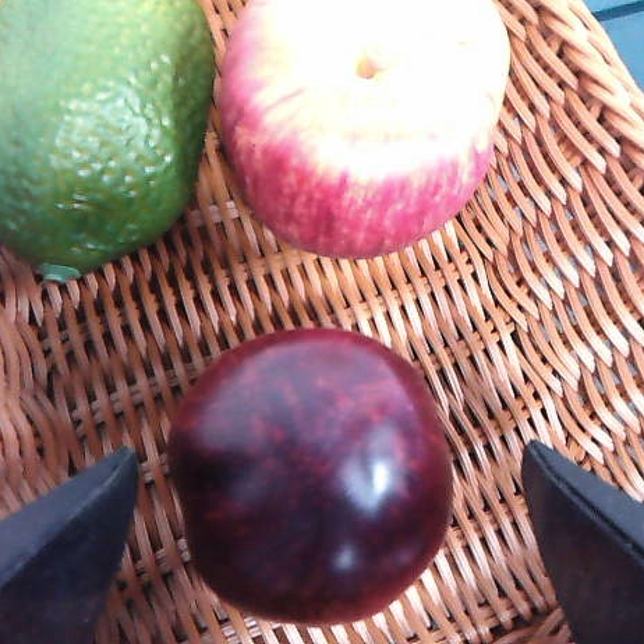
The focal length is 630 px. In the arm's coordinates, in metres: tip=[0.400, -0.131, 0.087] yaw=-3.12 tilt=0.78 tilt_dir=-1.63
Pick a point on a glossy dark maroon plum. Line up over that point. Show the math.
Glossy dark maroon plum: pixel (311, 476)
Going straight down, the gripper lands at: (337, 462)
Gap right in the image ≈ -0.005 m
Gap up in the image ≈ -0.004 m
Image right, in the arm's axes = (cos(yaw), sin(yaw)) = (cos(-3.12), sin(-3.12)) = (-1.000, -0.022)
Image up, in the arm's axes = (-sin(yaw), cos(yaw)) = (0.022, -1.000)
Move = gap right × image right + gap up × image up = -0.005 × (-1.000, -0.022) + (-0.004) × (0.022, -1.000) = (0.005, 0.004) m
Goal = tip + move = (0.400, -0.131) + (0.005, 0.004) = (0.405, -0.127) m
Length of the move = √(0.005² + 0.004²) = 0.006 m
Lined up before moving (within 0.02 m)? 0.006 < 0.02, so yes
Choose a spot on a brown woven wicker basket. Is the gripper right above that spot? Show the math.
Brown woven wicker basket: pixel (601, 322)
Going straight down, the gripper lands at: (337, 462)
Gap right in the image ≈ 0.072 m
Gap up in the image ≈ 0.042 m
Image right, in the arm's axes = (cos(yaw), sin(yaw)) = (cos(-3.12), sin(-3.12)) = (-1.000, -0.022)
Image up, in the arm's axes = (-sin(yaw), cos(yaw)) = (0.022, -1.000)
Move = gap right × image right + gap up × image up = 0.072 × (-1.000, -0.022) + 0.042 × (0.022, -1.000) = (-0.071, -0.044) m
Goal = tip + move = (0.400, -0.131) + (-0.071, -0.044) = (0.329, -0.175) m
Length of the move = √((-0.071)² + (-0.044)²) = 0.084 m
Lined up (within 0.02 m)? 0.084 ≥ 0.02, so no
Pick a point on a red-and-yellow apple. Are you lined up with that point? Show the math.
Red-and-yellow apple: pixel (363, 108)
Going straight down, the gripper lands at: (337, 462)
Gap right in the image ≈ 0.005 m
Gap up in the image ≈ 0.070 m
Image right, in the arm's axes = (cos(yaw), sin(yaw)) = (cos(-3.12), sin(-3.12)) = (-1.000, -0.022)
Image up, in the arm's axes = (-sin(yaw), cos(yaw)) = (0.022, -1.000)
Move = gap right × image right + gap up × image up = 0.005 × (-1.000, -0.022) + 0.070 × (0.022, -1.000) = (-0.003, -0.070) m
Goal = tip + move = (0.400, -0.131) + (-0.003, -0.070) = (0.397, -0.201) m
Length of the move = √((-0.003)² + (-0.070)²) = 0.070 m
Lined up (within 0.02 m)? 0.070 ≥ 0.02, so no
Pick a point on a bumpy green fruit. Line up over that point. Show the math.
Bumpy green fruit: pixel (87, 113)
Going straight down, the gripper lands at: (337, 462)
Gap right in the image ≈ -0.055 m
Gap up in the image ≈ 0.074 m
Image right, in the arm's axes = (cos(yaw), sin(yaw)) = (cos(-3.12), sin(-3.12)) = (-1.000, -0.022)
Image up, in the arm's axes = (-sin(yaw), cos(yaw)) = (0.022, -1.000)
Move = gap right × image right + gap up × image up = -0.055 × (-1.000, -0.022) + 0.074 × (0.022, -1.000) = (0.057, -0.073) m
Goal = tip + move = (0.400, -0.131) + (0.057, -0.073) = (0.457, -0.204) m
Length of the move = √(0.057² + (-0.073)²) = 0.093 m
Lined up before moving (within 0.02 m)? 0.093 ≥ 0.02, so no
